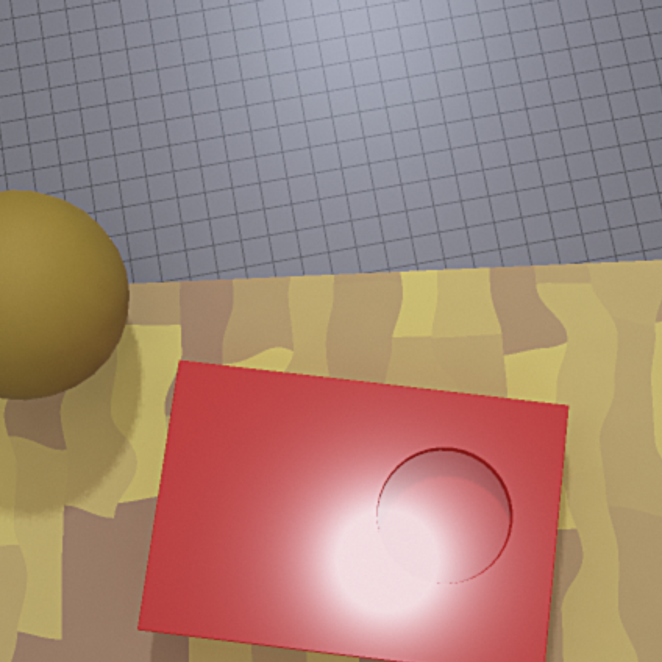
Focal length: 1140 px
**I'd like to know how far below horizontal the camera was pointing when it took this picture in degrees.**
77

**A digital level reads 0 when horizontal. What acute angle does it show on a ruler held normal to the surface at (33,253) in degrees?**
67

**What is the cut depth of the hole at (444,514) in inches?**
0.4

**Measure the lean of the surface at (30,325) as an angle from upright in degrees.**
53

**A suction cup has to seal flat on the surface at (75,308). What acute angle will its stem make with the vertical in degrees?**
50

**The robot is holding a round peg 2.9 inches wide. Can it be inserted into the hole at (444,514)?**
No.

